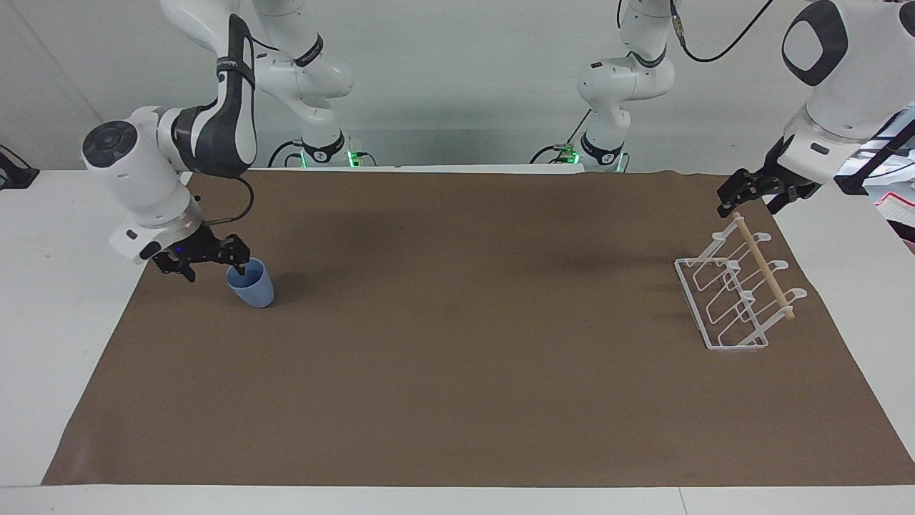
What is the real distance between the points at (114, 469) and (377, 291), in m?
0.570
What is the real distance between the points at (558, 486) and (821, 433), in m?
0.532
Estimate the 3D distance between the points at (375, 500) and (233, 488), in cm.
25.2
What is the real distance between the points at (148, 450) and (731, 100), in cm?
221.6
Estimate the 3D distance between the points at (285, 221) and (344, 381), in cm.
47.1
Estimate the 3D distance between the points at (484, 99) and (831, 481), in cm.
153.8
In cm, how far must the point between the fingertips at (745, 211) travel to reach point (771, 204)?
4.6
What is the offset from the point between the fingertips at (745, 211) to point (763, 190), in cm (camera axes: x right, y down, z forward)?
-2.3, -2.4, -7.6
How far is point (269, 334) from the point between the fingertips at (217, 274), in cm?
17.3
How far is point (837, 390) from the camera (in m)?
0.902
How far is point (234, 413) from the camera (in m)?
0.850
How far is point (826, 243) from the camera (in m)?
1.131
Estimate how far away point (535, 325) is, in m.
0.968
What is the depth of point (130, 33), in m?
1.504
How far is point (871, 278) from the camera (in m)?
1.072
